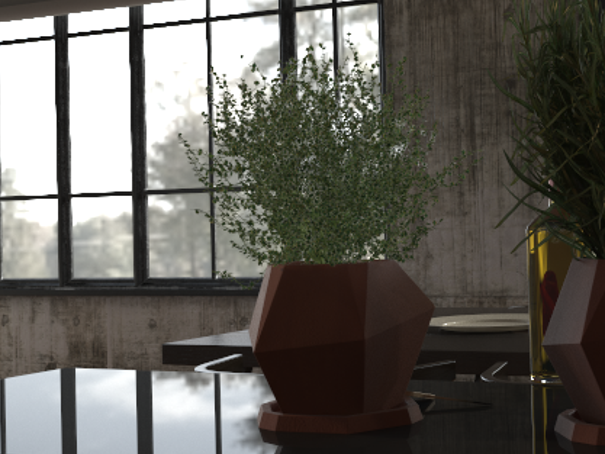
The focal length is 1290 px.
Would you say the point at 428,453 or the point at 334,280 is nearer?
the point at 428,453

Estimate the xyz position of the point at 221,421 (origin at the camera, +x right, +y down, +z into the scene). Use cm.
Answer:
(-6, 15, 99)

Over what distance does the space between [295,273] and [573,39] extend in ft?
0.87

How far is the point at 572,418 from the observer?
2.82ft

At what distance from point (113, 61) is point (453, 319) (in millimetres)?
4150

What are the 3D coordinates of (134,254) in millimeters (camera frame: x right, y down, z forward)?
(-1043, 168, 8166)

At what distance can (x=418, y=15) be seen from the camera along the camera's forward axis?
700 cm

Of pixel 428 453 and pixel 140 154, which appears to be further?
pixel 140 154

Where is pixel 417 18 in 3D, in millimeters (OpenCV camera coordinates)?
(630, -1150, 7007)

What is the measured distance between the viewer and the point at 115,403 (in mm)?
1104

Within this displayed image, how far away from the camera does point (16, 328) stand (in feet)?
28.1

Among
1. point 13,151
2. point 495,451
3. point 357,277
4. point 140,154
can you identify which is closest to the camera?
point 495,451

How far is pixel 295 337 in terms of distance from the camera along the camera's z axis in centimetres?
91

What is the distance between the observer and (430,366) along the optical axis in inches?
142

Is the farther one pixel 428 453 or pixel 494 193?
pixel 494 193

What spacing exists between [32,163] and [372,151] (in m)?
7.85

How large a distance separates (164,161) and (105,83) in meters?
0.69

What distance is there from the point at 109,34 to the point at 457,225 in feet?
9.02

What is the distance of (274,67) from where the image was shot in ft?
25.0

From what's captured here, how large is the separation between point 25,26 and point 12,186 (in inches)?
41.7

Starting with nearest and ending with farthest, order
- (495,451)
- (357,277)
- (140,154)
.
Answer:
1. (495,451)
2. (357,277)
3. (140,154)

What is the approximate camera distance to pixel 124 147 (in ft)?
26.9

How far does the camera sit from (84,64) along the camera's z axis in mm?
8368
